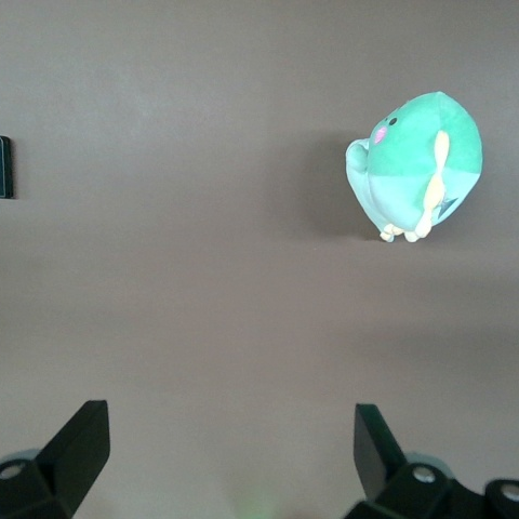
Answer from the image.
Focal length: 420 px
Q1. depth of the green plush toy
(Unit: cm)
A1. Depth: 37.0 centimetres.

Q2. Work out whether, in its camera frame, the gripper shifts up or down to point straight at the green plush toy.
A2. Nudge it up.

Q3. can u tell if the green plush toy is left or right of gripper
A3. It's right for the green plush toy.

